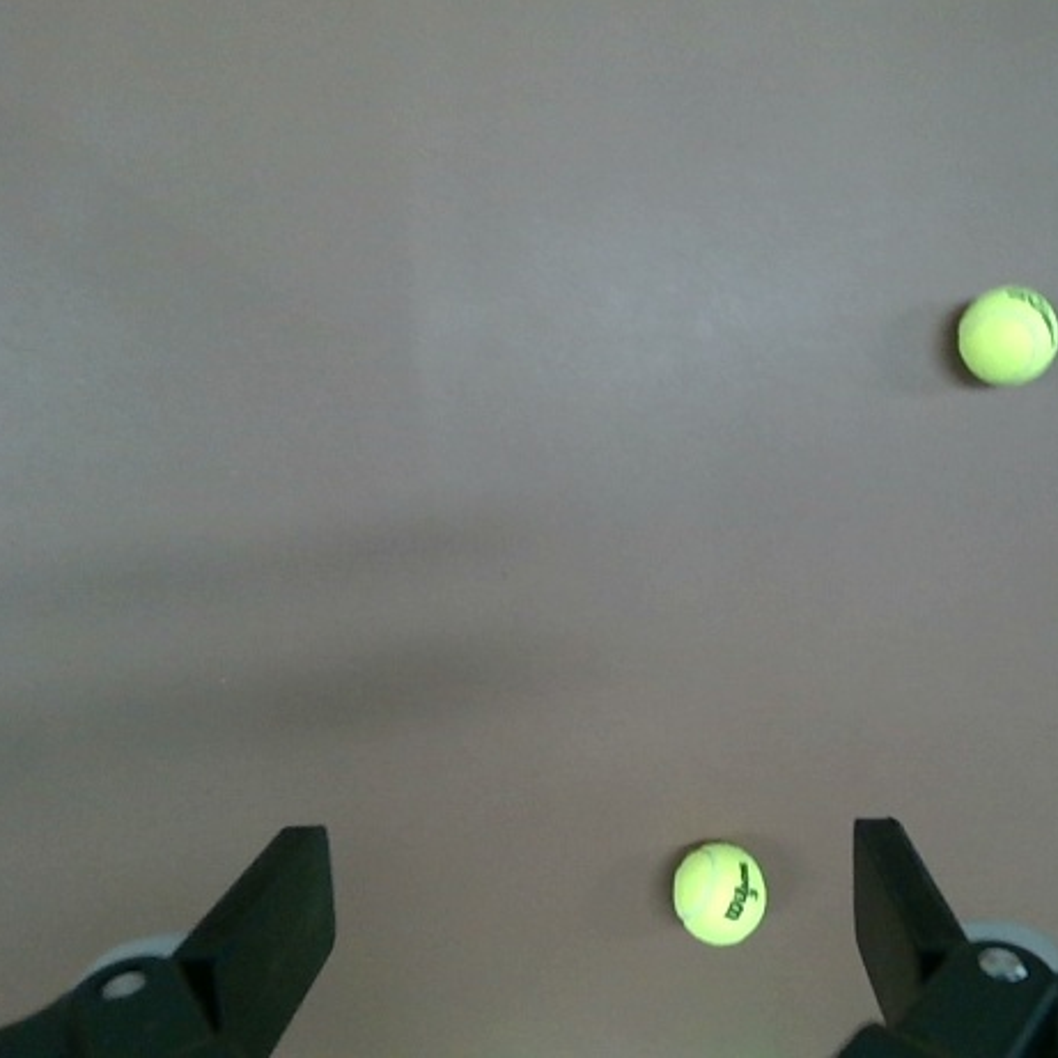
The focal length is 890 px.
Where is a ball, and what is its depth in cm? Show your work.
Location: (721, 903)
Edges: (673, 893), (765, 893)
Size in pixels = 765 − 673 = 92 px
Physical size ≈ 6.7 cm
Depth = focal length × physical size ÷ size in pixels = 890 × 6.7 ÷ 92 = 64.8 cm
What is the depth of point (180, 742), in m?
0.622
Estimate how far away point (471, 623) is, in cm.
63.7
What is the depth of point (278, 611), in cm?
61.8
